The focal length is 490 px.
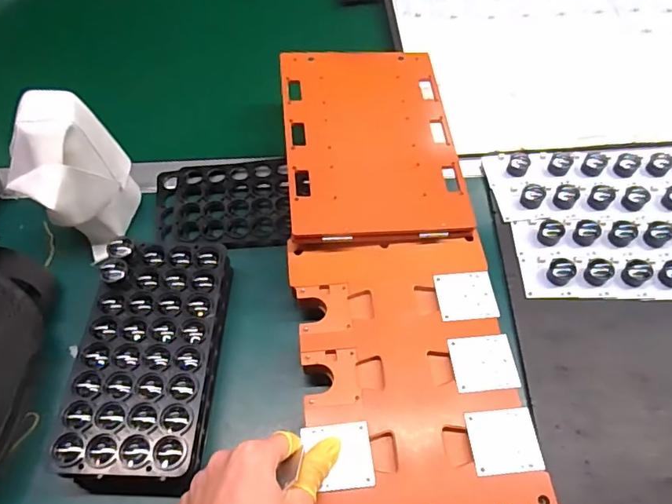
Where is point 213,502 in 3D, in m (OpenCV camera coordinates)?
(-0.071, 0.146, 0.271)

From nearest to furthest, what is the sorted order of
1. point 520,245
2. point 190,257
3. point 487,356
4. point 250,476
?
point 250,476 → point 487,356 → point 190,257 → point 520,245

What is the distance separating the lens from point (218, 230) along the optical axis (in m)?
0.478

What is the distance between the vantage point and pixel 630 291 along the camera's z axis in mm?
434

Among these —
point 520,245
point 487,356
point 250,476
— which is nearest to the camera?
point 250,476

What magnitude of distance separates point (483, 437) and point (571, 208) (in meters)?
0.263

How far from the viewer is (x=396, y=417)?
34.7 cm

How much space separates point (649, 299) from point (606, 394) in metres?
0.104

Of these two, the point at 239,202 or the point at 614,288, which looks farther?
the point at 239,202

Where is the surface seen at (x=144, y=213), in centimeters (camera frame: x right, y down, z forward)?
(-19.2, -3.6, 50.2)

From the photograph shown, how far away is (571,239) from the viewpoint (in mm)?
465

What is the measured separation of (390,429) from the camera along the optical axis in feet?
1.121

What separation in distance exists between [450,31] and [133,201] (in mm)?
439

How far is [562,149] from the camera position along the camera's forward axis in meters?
0.542

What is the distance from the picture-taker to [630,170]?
20.11 inches

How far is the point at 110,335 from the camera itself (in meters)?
0.383

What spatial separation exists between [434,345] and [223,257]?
192 mm

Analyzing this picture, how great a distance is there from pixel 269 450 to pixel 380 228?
20.9cm

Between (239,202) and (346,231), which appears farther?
(239,202)

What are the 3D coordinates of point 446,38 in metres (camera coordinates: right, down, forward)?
(0.137, -0.260, 0.642)

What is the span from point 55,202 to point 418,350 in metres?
0.308

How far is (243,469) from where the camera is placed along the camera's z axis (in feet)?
0.924

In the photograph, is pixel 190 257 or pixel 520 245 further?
pixel 520 245
